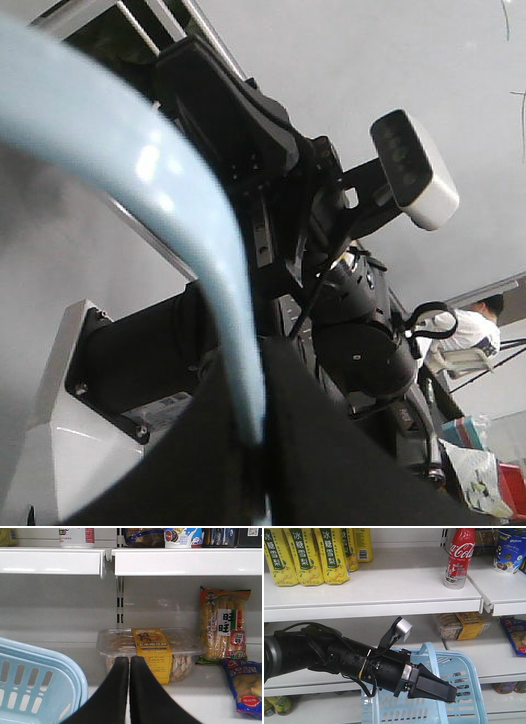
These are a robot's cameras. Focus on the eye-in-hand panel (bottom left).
1. Report fingertip-to-basket at pixel [24, 684] range. Measure in mm.
242 millimeters
